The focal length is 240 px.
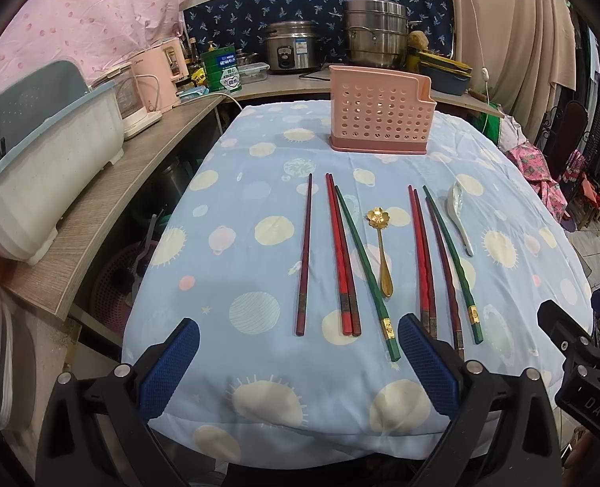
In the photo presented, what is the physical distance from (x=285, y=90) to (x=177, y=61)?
380 mm

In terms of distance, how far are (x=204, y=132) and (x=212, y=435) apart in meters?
0.85

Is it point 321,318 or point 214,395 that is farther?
point 321,318

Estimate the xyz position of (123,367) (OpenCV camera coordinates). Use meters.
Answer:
(-0.064, 0.045, 0.062)

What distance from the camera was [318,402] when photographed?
162 mm

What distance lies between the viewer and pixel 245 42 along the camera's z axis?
3.170 feet

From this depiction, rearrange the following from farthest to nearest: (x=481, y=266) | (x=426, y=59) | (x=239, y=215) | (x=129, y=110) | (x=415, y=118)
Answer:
(x=426, y=59) > (x=129, y=110) > (x=415, y=118) > (x=239, y=215) > (x=481, y=266)

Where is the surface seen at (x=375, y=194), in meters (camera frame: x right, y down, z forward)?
(0.104, -0.067, 0.319)

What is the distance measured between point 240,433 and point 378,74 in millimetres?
463

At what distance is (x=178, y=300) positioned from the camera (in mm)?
232

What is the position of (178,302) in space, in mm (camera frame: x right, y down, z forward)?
(-129, 62, 231)

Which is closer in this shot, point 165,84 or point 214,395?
point 214,395

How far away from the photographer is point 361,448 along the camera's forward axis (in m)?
0.13

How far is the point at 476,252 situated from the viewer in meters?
0.25

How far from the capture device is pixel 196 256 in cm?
26.8

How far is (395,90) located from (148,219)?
2.249ft

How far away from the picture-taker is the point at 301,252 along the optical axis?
263 millimetres

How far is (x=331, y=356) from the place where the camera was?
0.618 feet

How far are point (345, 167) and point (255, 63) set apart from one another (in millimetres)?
1027

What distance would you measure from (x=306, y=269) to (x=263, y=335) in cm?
8.0

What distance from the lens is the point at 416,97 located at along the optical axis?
0.31 metres

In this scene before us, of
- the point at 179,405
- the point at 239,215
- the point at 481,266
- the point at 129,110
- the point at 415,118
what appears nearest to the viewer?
the point at 179,405

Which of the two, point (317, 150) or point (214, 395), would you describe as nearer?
point (214, 395)
